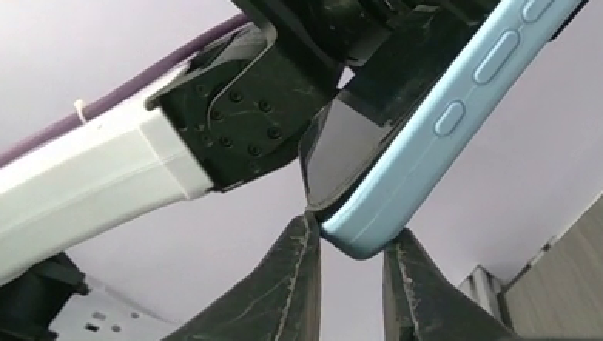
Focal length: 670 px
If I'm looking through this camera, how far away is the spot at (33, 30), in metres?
0.699 metres from the camera.
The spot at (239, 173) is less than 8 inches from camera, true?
no
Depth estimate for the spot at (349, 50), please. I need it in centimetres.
The spot at (349, 50) sits about 29.2 centimetres away.
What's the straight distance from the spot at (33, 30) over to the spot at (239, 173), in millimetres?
It's about 473 millimetres.
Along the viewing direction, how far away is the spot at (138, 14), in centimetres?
About 67.9 centimetres from the camera.
